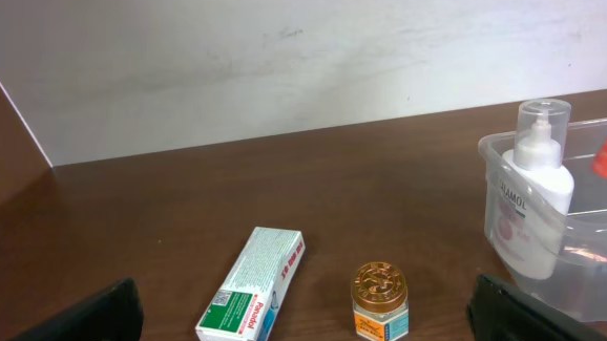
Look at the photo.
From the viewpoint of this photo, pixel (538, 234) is 0.232 m away.
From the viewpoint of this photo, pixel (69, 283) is 0.370 m away.
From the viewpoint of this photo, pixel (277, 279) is 0.291 m away.
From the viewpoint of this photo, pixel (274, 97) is 0.602 m away.
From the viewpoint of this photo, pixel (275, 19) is 0.542 m away.
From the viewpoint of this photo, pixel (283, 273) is 0.303 m away.
